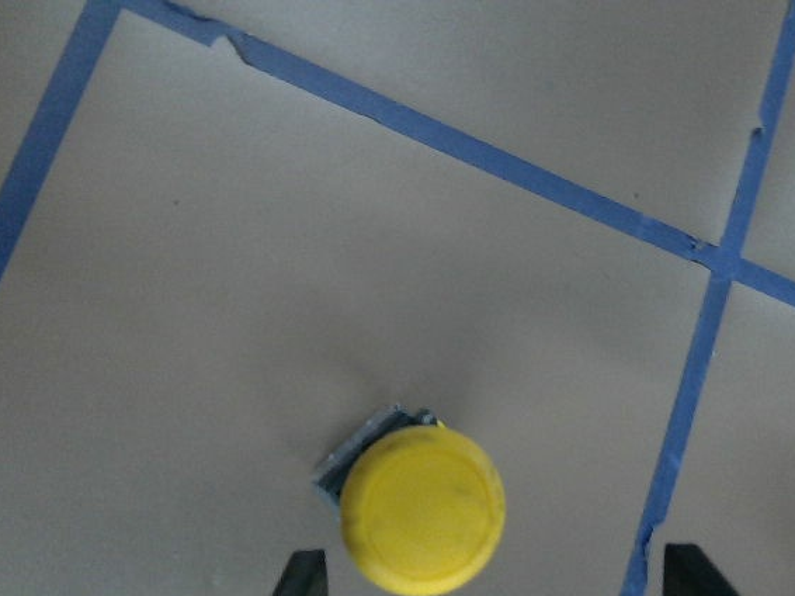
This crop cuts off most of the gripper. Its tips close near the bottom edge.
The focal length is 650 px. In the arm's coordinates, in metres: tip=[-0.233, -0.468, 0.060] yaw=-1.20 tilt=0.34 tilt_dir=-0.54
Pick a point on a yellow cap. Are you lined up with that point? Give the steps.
Yellow cap: at (423, 506)
Going straight down, the gripper lands at: (423, 524)
Offset right in the picture ~ -0.018 m
Offset up in the picture ~ 0.018 m
Picture right, in the arm's axes = (cos(yaw), sin(yaw)) = (cos(-1.20), sin(-1.20)) = (0.362, -0.932)
Picture up, in the arm's axes = (-sin(yaw), cos(yaw)) = (0.932, 0.362)
Move = offset right * picture right + offset up * picture up = -0.018 * (0.362, -0.932) + 0.018 * (0.932, 0.362) = (0.010, 0.023) m
Target = tip + move = (-0.233, -0.468) + (0.010, 0.023) = (-0.223, -0.445) m
Length of the move = sqrt(0.010**2 + 0.023**2) = 0.025 m
Lined up (within 0.02 m)? 0.025 >= 0.02, so no
